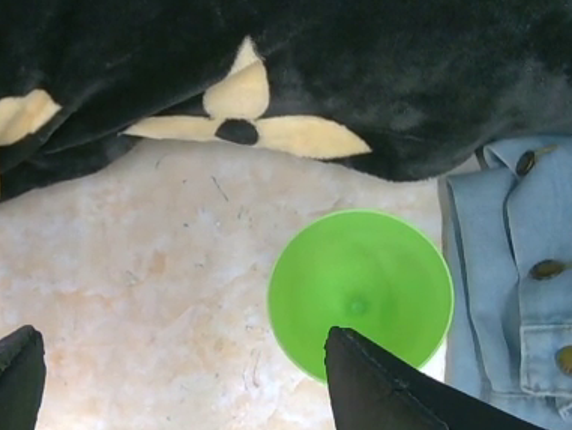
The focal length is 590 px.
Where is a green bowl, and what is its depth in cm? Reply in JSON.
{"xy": [361, 271], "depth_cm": 27.5}
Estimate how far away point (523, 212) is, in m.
0.375
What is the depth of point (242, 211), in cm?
45.7
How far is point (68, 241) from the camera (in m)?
0.490
